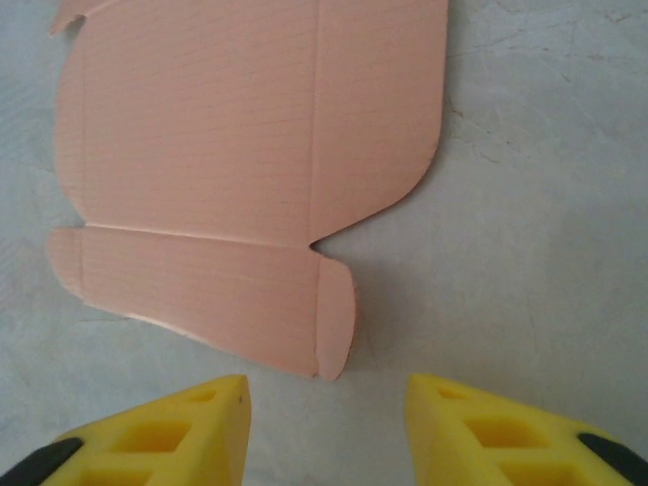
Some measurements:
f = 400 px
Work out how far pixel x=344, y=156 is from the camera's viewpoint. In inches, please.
4.7 in

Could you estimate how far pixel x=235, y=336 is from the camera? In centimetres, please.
14.5 cm

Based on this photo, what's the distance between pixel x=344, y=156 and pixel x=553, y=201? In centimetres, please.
5.7 cm

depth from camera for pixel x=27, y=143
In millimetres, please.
256 mm

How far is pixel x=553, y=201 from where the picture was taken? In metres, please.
0.088 m

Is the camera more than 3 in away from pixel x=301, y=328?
yes

